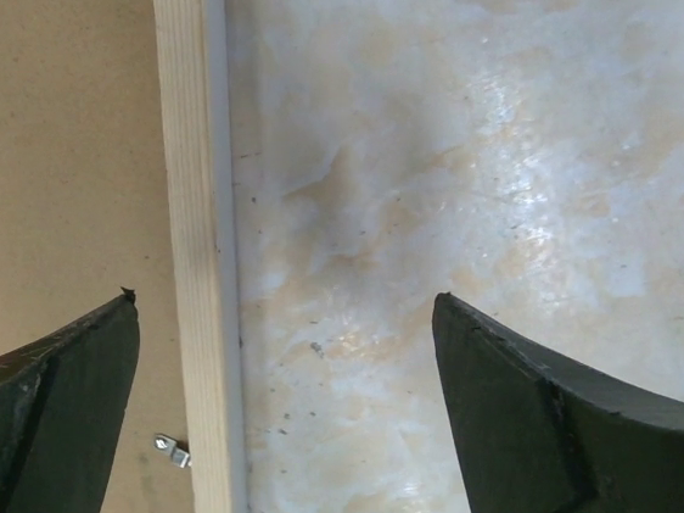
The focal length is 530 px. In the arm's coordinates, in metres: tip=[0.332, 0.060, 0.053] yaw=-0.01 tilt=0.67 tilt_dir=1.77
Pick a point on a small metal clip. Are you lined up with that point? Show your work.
Small metal clip: at (164, 442)
Spot straight below the gripper: (304, 268)
Offset right in the picture ≈ -0.056 m
Offset up in the picture ≈ -0.077 m
Picture right, in the arm's axes = (cos(yaw), sin(yaw)) = (cos(-0.01), sin(-0.01)) = (1.000, -0.010)
Picture up, in the arm's axes = (-sin(yaw), cos(yaw)) = (0.010, 1.000)
Move = offset right * picture right + offset up * picture up = -0.056 * (1.000, -0.010) + (-0.077) * (0.010, 1.000) = (-0.057, -0.076) m
Target = tip + move = (0.332, 0.060) + (-0.057, -0.076) = (0.275, -0.016) m
Distance to move = sqrt((-0.057)^2 + (-0.076)^2) = 0.095 m
Lined up (within 0.02 m)? 0.095 >= 0.02, so no
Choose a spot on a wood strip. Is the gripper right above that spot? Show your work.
Wood strip: at (186, 37)
Spot straight below the gripper: (304, 268)
Offset right in the picture ≈ -0.035 m
Offset up in the picture ≈ 0.076 m
Picture right, in the arm's axes = (cos(yaw), sin(yaw)) = (cos(-0.01), sin(-0.01)) = (1.000, -0.010)
Picture up, in the arm's axes = (-sin(yaw), cos(yaw)) = (0.010, 1.000)
Move = offset right * picture right + offset up * picture up = -0.035 * (1.000, -0.010) + 0.076 * (0.010, 1.000) = (-0.034, 0.076) m
Target = tip + move = (0.332, 0.060) + (-0.034, 0.076) = (0.298, 0.136) m
Distance to move = sqrt((-0.034)^2 + 0.076^2) = 0.083 m
Lined up (within 0.02 m)? 0.083 >= 0.02, so no
